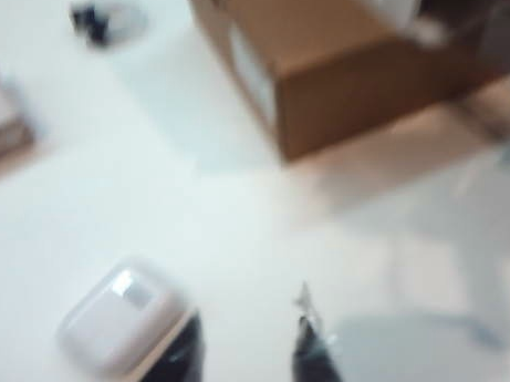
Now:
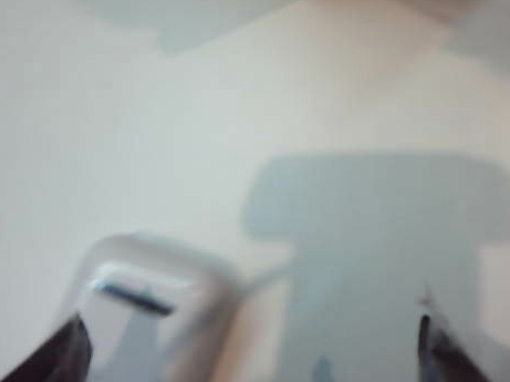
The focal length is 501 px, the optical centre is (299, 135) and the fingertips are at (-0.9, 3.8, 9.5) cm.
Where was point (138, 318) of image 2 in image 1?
[126, 306]
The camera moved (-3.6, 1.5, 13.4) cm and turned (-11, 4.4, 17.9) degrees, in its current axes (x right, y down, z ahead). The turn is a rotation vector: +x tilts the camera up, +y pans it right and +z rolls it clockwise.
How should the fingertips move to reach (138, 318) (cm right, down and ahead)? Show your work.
In image 1: (126, 306)
Lens distortion: small
Corrected for the turn = (126, 306) rotated by (11, -4.4, -17.9) degrees = (138, 257)
Shift in y = 257 − 318 = -61 px
Pixels from centre = 257 − 135 = 122 px
Depth = (focal length × move down − pixels from centre × move ahead) ÷ shift = (501 × 1.5 − 122 × 13.4) ÷ (-61) = (751.5 − 1634.8) ÷ (-61) = -883.3 ÷ (-61) = 14.5 cm
Right of the camera = (x − centre x) × depth ÷ focal length = (138 − 299) × 14.5 ÷ 501 = -4.7 cm
Down from the camera = (y − centre y) × depth ÷ focal length = (318 − 135) × 14.5 ÷ 501 = 5.3 cm
From the fingertips = (right, down, depth) − fingertips = (-4.7, 5.3, 14.5) − (-0.9, 3.8, 9.5) = (-3.8, 1.5, 5.0) cm
Between the fingers? no
